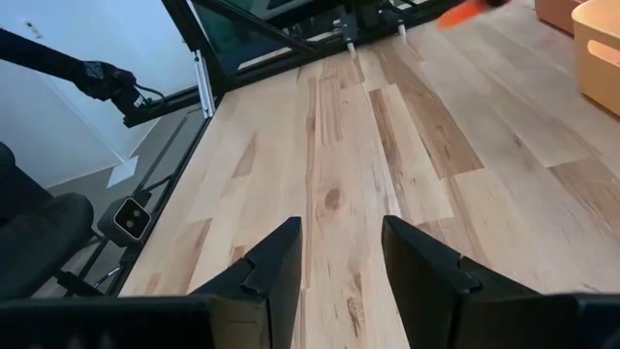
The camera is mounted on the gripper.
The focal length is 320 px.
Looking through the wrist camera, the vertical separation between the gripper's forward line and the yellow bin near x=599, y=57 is 5.5 centimeters up.
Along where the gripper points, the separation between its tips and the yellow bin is 19.9 centimeters.
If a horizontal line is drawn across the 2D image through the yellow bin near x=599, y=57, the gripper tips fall below it.
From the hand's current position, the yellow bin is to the right.
